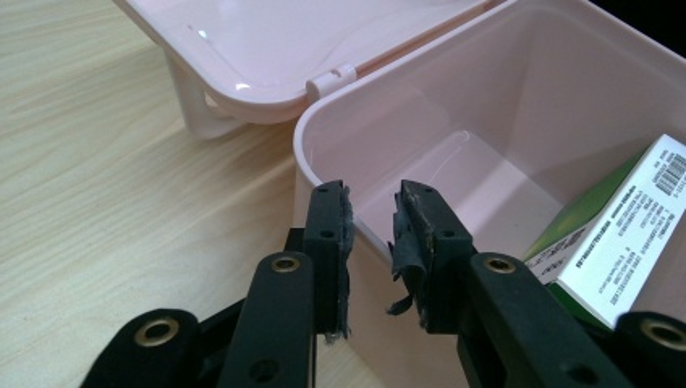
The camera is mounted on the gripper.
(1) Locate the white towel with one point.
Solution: I don't see a white towel.
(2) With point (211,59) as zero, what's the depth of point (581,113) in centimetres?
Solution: around 7.3 centimetres
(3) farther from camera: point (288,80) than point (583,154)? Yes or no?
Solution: no
